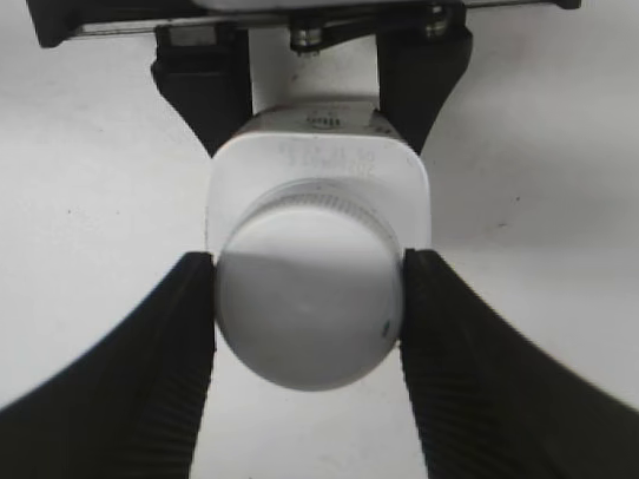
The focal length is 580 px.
**Question:** What's the distance from my viewpoint to the cap at [309, 308]? Tell me briefly.
**Answer:** The scene depth at the cap at [309, 308] is 112 mm.

**Question:** How broad is the cap at [309, 308]? Use a full sentence.
**Answer:** A grasp on the cap at [309, 308] requires a jaw opening of about 36 mm.

